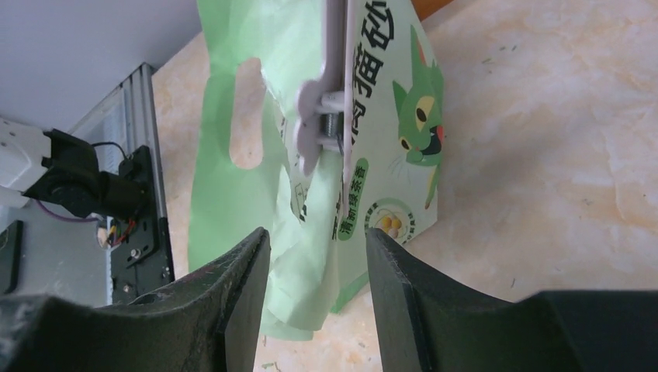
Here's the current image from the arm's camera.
How much distance separates the camera from the point at (43, 288), in centimetres? Just the number. -> 58.6
Give me the direct distance from the point at (255, 81) to the point at (532, 140). I need it in centimetres. Just the number. -> 36.4
Based on this photo, what's the distance between the point at (383, 242) and the point at (562, 206), in centimetres? Just the number. -> 21.6
Given 20 centimeters, is the point at (329, 55) nearer the camera than that? Write 1 for yes and 0 for no. -> 1
Seen from the camera, which is farther off, the point at (532, 140) or the point at (383, 242)? -> point at (532, 140)
Camera-wise, the point at (559, 100) or the point at (255, 81), which is closer? -> point at (559, 100)
